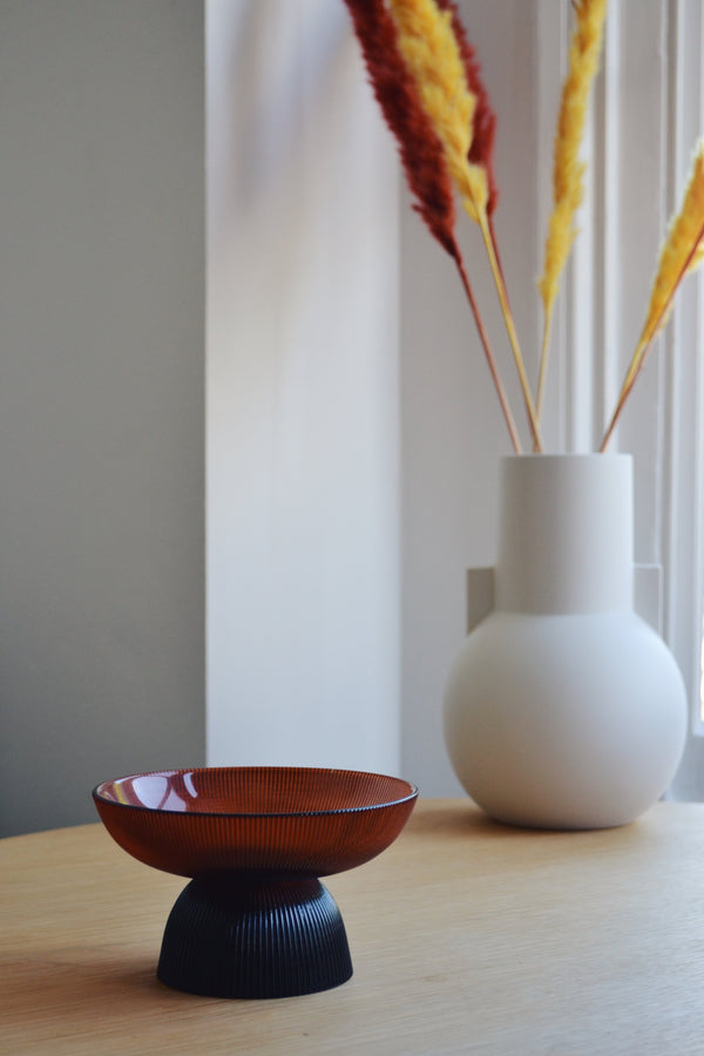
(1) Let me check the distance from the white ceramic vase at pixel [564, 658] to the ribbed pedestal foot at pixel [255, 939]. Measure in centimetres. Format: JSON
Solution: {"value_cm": 43.3}
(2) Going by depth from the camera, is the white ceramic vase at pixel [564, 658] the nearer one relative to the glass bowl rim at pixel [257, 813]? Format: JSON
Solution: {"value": false}
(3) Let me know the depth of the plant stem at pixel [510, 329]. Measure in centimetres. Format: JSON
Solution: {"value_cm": 145.4}
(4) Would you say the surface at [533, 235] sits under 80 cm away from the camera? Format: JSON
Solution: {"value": false}
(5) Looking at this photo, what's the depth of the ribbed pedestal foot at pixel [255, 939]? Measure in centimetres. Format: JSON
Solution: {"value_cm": 95.6}
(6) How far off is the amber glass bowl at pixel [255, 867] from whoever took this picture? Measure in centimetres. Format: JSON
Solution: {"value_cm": 94.4}
